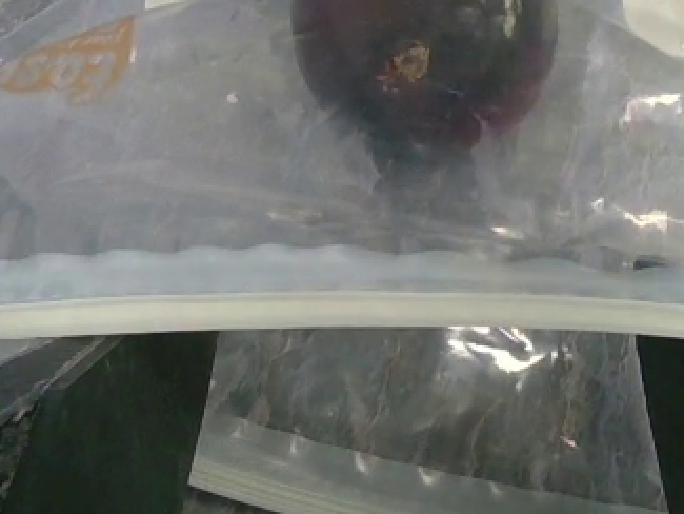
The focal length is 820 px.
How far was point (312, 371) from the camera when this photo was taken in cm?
16.1

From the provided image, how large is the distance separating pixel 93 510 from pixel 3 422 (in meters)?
0.021

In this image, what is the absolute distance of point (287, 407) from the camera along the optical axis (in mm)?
159

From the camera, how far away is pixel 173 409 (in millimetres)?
127

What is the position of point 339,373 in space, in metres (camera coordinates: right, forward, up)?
(0.000, 0.160, -0.022)

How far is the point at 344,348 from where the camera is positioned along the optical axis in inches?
6.35

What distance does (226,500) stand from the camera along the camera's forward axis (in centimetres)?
15.4

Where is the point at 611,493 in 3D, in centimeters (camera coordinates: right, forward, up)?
(4.8, 14.6, -4.2)

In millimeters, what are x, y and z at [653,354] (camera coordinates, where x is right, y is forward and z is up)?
(51, 131, -16)

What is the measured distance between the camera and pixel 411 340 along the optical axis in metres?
0.160

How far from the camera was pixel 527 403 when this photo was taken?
0.153 metres

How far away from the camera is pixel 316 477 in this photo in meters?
0.153

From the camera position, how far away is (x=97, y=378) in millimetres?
100
